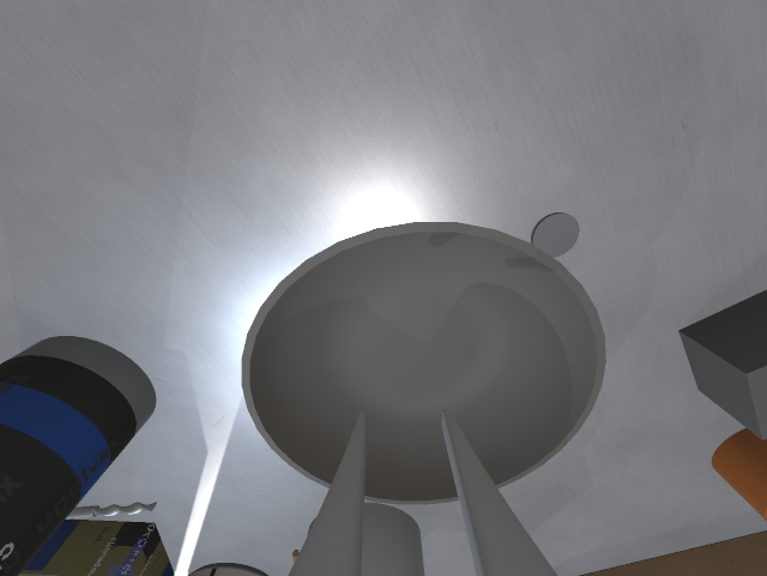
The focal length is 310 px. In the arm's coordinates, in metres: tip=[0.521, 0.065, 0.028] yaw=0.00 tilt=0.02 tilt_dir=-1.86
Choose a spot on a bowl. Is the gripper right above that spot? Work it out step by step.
Bowl: pixel (423, 358)
Spot straight below the gripper: (398, 348)
Gap right in the picture ≈ 0.012 m
Gap up in the picture ≈ -0.006 m
Picture right, in the arm's axes = (cos(yaw), sin(yaw)) = (cos(0.00), sin(0.00)) = (1.000, 0.000)
Picture up, in the arm's axes = (-sin(yaw), cos(yaw)) = (0.000, 1.000)
Move = gap right * picture right + gap up * picture up = 0.012 * (1.000, 0.000) + (-0.006) * (0.000, 1.000) = (0.012, -0.006) m
New position = tip + move = (0.521, 0.065) + (0.012, -0.006) = (0.533, 0.059) m
Distance to move = sqrt(0.012^2 + (-0.006)^2) = 0.013 m
Lined up (within 0.02 m)? 0.013 < 0.02, so yes
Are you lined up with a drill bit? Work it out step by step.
Drill bit: pixel (109, 510)
Spot straight below the gripper: (398, 348)
Gap right in the picture ≈ -0.185 m
Gap up in the picture ≈ -0.124 m
Picture right, in the arm's axes = (cos(yaw), sin(yaw)) = (cos(0.00), sin(0.00)) = (1.000, 0.000)
Picture up, in the arm's axes = (-sin(yaw), cos(yaw)) = (0.000, 1.000)
Move = gap right * picture right + gap up * picture up = -0.185 * (1.000, 0.000) + (-0.124) * (0.000, 1.000) = (-0.185, -0.124) m
New position = tip + move = (0.521, 0.065) + (-0.185, -0.124) = (0.336, -0.059) m
Distance to move = sqrt((-0.185)^2 + (-0.124)^2) = 0.223 m
Lined up (within 0.02 m)? 0.223 >= 0.02, so no
